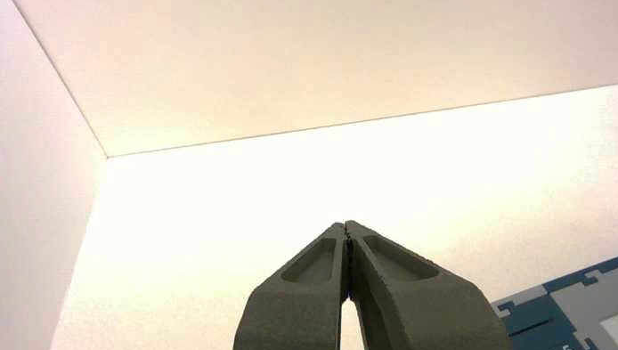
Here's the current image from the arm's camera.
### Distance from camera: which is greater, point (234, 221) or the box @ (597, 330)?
point (234, 221)

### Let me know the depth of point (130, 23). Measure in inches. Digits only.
20.1

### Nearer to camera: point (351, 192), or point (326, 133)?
point (351, 192)

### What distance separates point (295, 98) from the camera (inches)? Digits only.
24.8

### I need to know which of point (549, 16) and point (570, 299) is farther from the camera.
point (549, 16)

